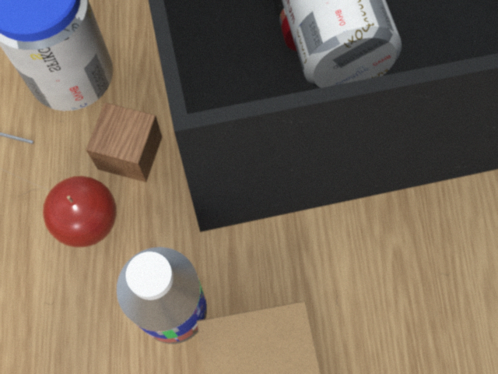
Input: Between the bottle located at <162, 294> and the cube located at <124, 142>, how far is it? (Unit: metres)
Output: My estimate is 0.185 meters.
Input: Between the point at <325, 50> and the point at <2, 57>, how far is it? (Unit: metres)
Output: My estimate is 0.353 meters.
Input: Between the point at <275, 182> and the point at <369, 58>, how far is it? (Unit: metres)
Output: My estimate is 0.123 meters.
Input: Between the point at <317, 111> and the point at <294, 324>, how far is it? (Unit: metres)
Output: My estimate is 0.191 meters.
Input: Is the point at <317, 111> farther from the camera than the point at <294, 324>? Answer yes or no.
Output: no
